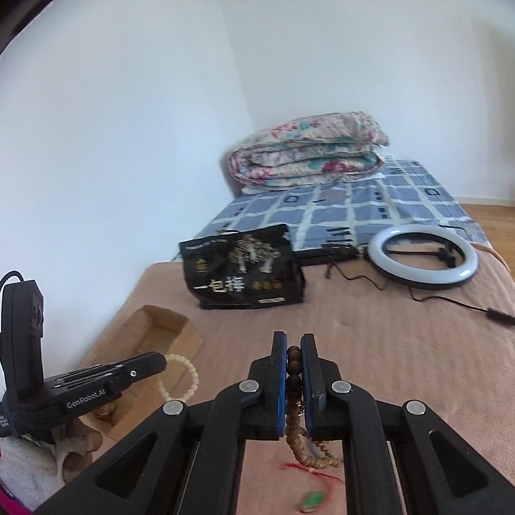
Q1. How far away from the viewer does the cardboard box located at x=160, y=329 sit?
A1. 466 millimeters

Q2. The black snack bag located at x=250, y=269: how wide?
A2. 149 millimeters

